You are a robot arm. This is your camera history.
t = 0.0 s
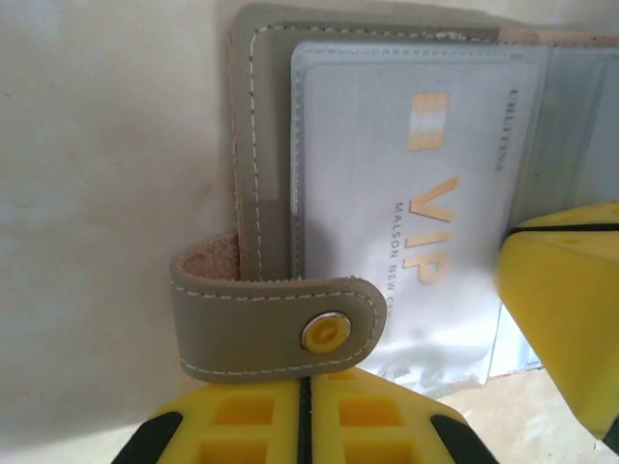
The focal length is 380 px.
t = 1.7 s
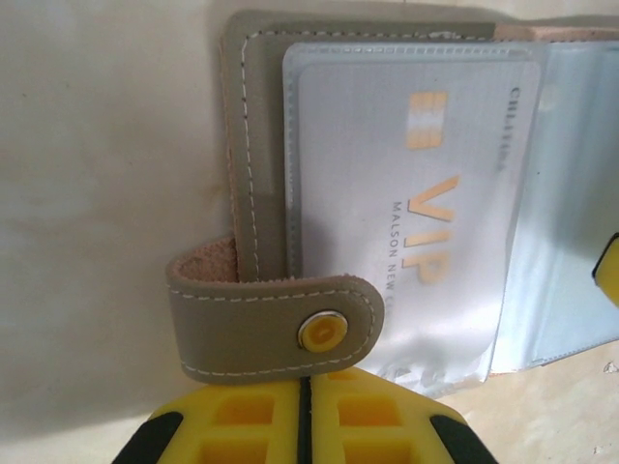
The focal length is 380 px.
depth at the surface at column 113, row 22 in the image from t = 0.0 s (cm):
6
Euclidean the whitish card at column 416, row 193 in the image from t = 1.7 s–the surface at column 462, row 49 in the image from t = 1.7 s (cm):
3
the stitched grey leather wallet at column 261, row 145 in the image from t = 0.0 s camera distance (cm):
7
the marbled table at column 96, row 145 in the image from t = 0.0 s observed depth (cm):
7
